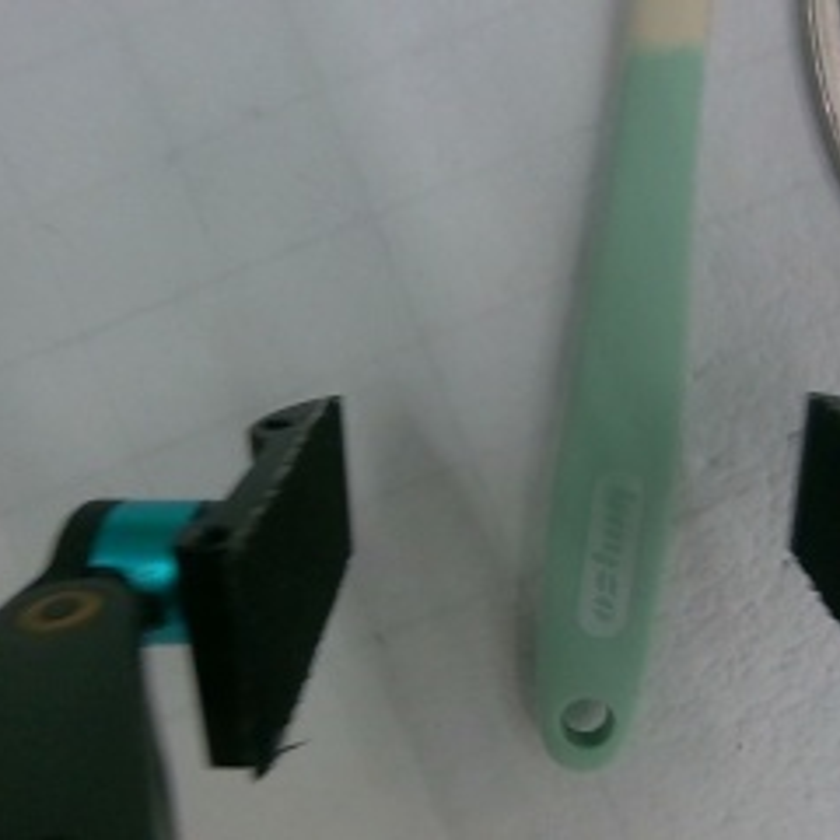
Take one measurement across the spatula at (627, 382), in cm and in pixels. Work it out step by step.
Actual size ≈ 1.8 cm
Opposite edges: (562, 375), (684, 389)
Apparent size = sqrt((684 - 562)^2 + (389 - 375)^2) = 123 px
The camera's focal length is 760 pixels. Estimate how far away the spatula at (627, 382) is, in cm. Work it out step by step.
Depth = focal length * actual size / apparent size = 760 * 1.8 / 123 = 11.1 cm
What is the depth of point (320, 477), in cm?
8.5
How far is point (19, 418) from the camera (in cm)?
11.6
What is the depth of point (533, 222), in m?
0.114
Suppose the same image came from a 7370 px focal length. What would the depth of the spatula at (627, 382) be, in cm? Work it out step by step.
Depth = focal length * actual size / apparent size = 7370 * 1.8 / 123 = 107.9 cm
